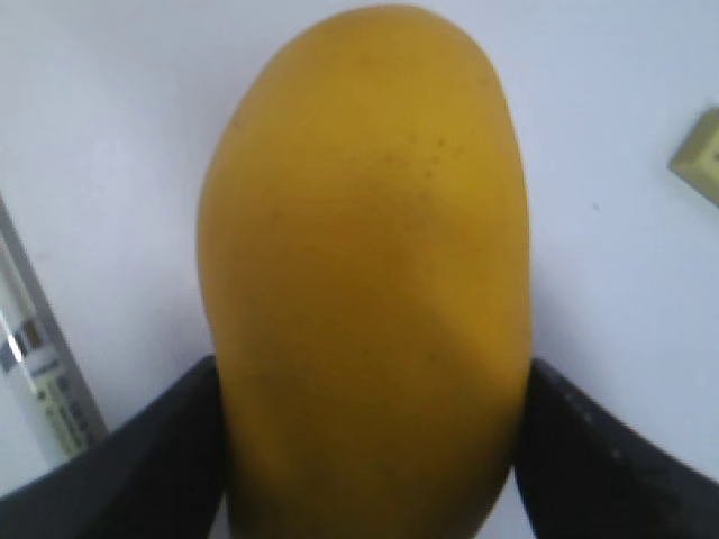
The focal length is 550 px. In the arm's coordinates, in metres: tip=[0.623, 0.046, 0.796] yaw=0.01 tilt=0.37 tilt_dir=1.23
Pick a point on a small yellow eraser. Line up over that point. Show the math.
Small yellow eraser: pixel (694, 163)
Going straight down, the gripper lands at: (372, 412)
Gap right in the picture ≈ 0.087 m
Gap up in the picture ≈ 0.057 m
Picture right, in the arm's axes = (cos(yaw), sin(yaw)) = (cos(0.01), sin(0.01)) = (1.000, 0.010)
Picture up, in the arm's axes = (-sin(yaw), cos(yaw)) = (-0.010, 1.000)
Move = gap right × picture right + gap up × picture up = 0.087 × (1.000, 0.010) + 0.057 × (-0.010, 1.000) = (0.086, 0.058) m
New position = tip + move = (0.623, 0.046) + (0.086, 0.058) = (0.709, 0.104) m
Length of the move = √(0.086² + 0.058²) = 0.104 m
Lined up before the move (within 0.02 m)? 0.104 ≥ 0.02, so no
